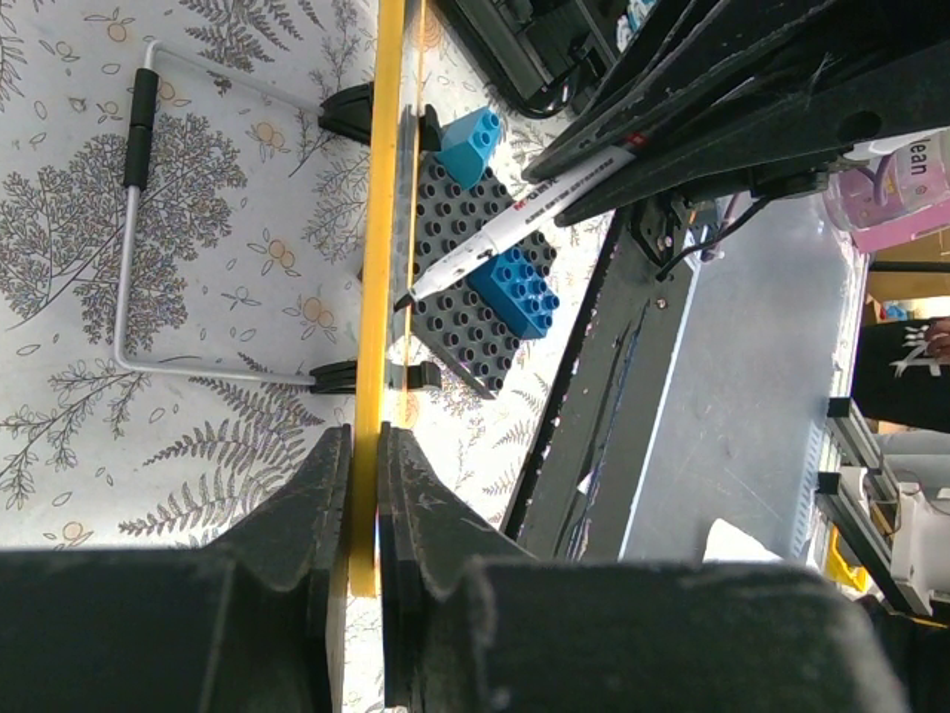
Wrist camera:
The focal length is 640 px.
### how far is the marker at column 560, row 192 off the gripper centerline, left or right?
Roughly 5.4 cm to the right.

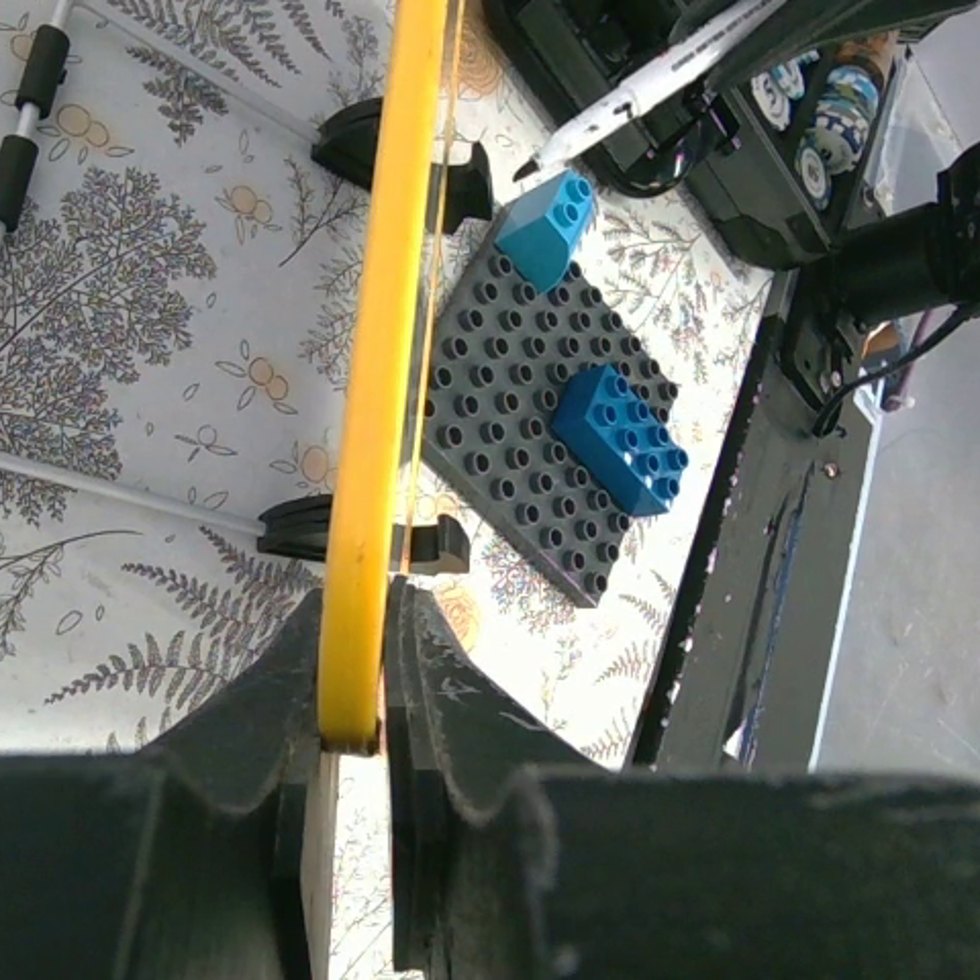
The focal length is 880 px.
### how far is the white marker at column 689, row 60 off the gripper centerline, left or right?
Roughly 7.9 cm to the right.

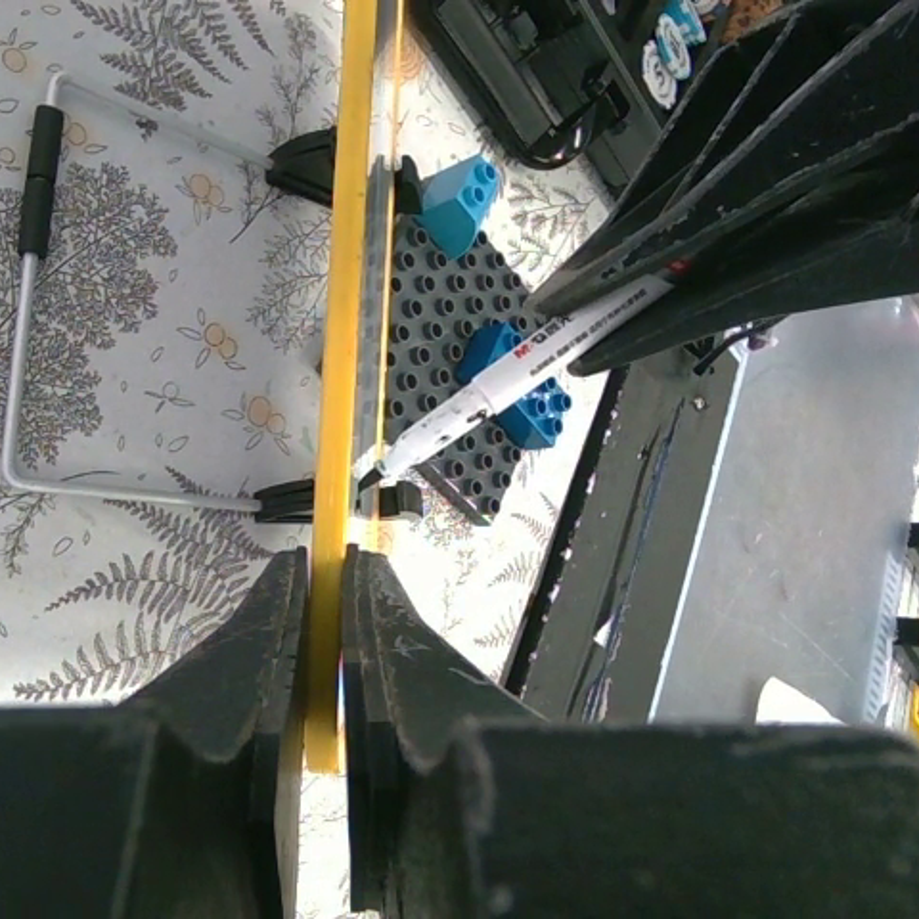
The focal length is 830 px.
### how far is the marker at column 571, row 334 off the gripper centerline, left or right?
Roughly 5.2 cm to the right.

